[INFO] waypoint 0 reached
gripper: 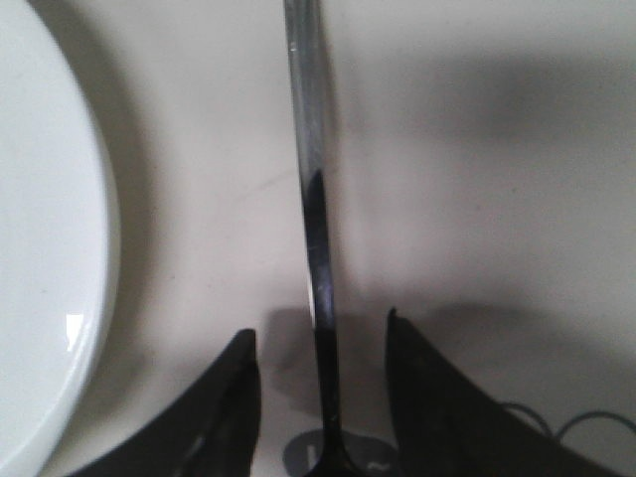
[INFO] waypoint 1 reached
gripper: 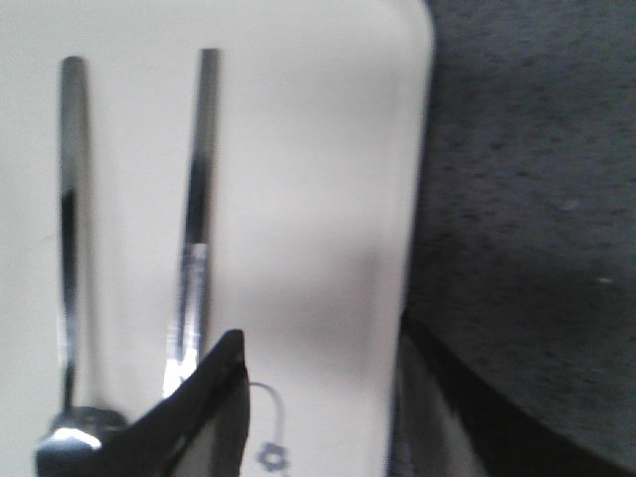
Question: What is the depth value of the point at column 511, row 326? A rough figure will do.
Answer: 18 cm

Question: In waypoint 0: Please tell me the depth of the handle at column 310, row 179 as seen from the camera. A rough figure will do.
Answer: 13 cm

